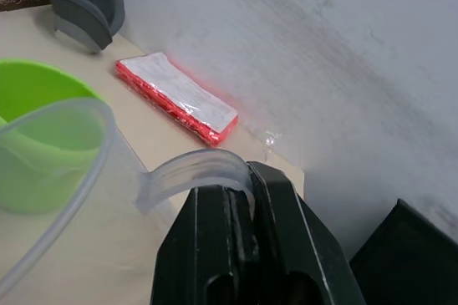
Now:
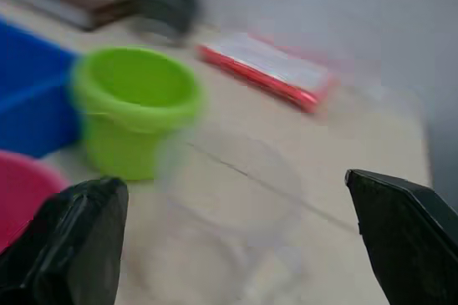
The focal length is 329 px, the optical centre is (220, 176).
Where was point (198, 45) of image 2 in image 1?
[116, 61]
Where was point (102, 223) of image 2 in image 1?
on the gripper
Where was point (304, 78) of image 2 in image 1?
[212, 117]
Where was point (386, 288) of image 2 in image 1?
on the gripper
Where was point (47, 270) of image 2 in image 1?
on the gripper
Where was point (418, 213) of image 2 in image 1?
on the gripper
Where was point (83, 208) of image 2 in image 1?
on the gripper
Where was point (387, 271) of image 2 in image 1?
on the gripper
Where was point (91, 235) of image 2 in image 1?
on the gripper
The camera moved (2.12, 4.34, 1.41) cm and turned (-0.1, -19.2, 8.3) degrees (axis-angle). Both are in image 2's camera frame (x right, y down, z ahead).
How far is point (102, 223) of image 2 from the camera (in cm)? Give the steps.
Match in image 1: it moves with the camera, so can't triangulate
Depth by eye ≈ 7.1 cm
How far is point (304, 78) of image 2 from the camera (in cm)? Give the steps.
Match in image 1: (212, 117)
Lens distortion: small
With the camera's turn undone = (212, 117) rotated by (0.1, 19.2, -8.3) degrees = (316, 107)
Disparity in y = 107 - 78 = 29 px
Pixels from centre = 107 - 176 = -69 px
Depth = (focal length · move down - pixels from centre · move ahead) / disparity = (329 · 4.34 - (-69) · 1.41) / 29 = (1427.86 - (-97.29)) / 29 = 1525.15 / 29 = 52.6 cm
